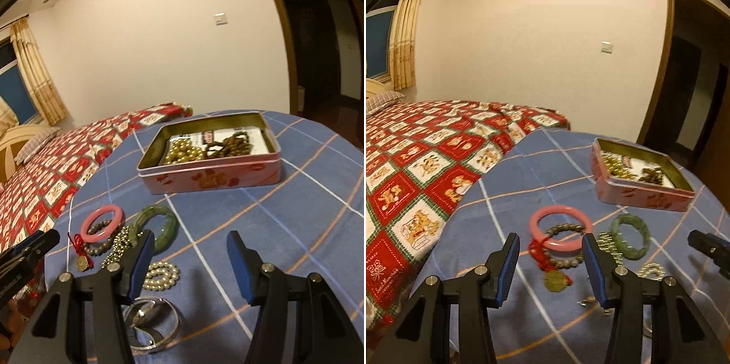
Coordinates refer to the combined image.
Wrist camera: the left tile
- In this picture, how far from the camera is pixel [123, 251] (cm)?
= 18.8
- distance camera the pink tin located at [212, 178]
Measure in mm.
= 220
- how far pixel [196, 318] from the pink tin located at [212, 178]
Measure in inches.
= 6.5
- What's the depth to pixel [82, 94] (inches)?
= 74.9
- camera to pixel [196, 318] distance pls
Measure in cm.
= 11.7
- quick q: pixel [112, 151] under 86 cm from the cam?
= Yes
